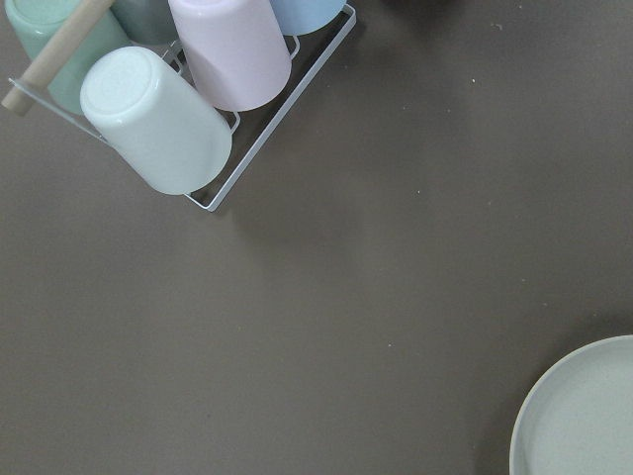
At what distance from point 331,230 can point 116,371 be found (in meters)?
0.231

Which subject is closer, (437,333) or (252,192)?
(437,333)

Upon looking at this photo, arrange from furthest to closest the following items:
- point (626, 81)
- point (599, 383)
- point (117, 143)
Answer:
point (626, 81)
point (599, 383)
point (117, 143)

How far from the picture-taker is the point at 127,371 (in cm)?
41.1

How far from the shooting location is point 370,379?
1.255 feet

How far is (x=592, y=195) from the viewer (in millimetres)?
378

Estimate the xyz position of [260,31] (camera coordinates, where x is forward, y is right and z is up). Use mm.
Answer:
(296, -36, 135)

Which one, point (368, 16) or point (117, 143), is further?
point (368, 16)

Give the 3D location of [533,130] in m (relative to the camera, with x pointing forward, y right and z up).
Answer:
(0.390, 0.184, 0.093)

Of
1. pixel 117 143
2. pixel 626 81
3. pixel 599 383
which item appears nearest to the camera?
pixel 117 143

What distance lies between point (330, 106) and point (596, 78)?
0.746 feet

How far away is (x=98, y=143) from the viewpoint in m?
0.443

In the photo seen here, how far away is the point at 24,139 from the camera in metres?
0.455

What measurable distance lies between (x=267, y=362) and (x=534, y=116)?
311mm

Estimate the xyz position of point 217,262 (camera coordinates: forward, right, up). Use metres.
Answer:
(0.413, -0.090, -0.020)

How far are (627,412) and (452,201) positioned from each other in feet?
0.693

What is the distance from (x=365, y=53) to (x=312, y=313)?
0.239 metres

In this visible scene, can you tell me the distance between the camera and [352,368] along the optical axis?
1.265 ft

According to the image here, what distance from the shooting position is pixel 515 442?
1.132 feet

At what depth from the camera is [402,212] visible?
39.7cm

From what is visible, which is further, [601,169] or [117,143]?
[601,169]

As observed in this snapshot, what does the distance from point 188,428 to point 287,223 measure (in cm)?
19.8

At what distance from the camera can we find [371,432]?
37.7 centimetres
